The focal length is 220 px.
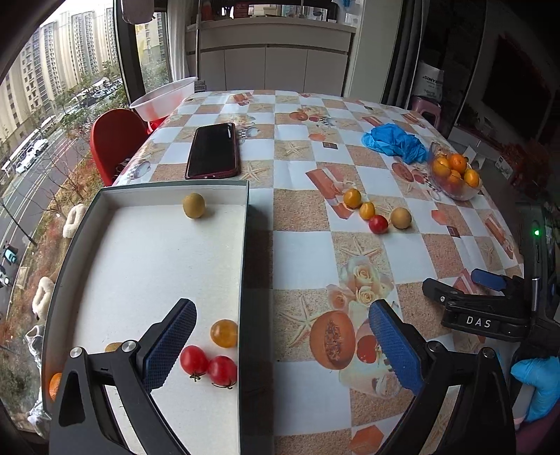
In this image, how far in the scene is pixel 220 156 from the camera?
296 mm

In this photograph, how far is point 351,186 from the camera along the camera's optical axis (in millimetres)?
284

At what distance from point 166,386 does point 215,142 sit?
0.339m

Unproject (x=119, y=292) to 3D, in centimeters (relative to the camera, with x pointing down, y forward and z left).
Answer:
(5.4, 16.9, 16.7)

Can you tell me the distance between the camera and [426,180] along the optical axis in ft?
1.039

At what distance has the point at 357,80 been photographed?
3.703 feet

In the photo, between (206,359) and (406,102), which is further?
(406,102)

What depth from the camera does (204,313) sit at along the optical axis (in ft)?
0.563

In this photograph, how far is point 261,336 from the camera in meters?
0.168

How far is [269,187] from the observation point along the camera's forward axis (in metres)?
0.270

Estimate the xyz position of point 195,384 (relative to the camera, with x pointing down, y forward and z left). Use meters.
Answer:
(0.116, 0.134, 0.070)

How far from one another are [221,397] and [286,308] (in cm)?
9.6

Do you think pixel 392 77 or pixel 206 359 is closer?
pixel 206 359

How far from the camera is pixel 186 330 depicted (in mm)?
94

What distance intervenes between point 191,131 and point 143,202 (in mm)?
209

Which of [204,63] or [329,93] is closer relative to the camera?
[204,63]

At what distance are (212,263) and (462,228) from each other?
0.363 meters
